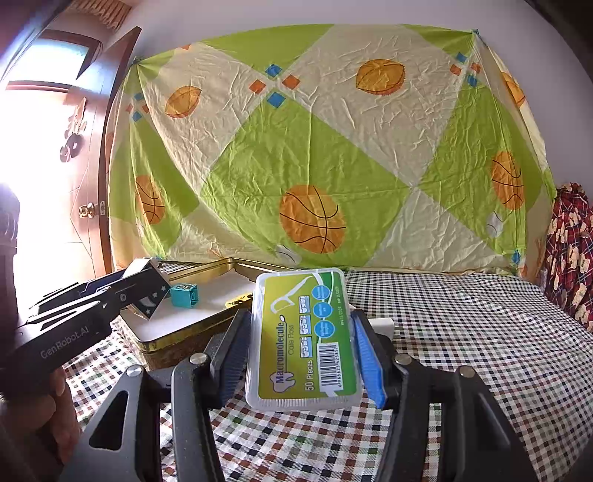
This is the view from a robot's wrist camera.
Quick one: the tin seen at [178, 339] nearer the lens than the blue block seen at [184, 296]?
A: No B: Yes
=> B
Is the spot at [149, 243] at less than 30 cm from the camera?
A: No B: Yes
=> A
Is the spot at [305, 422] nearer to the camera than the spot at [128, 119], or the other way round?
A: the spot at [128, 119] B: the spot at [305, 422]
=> B
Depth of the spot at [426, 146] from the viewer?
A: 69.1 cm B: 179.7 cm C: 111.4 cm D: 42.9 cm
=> D
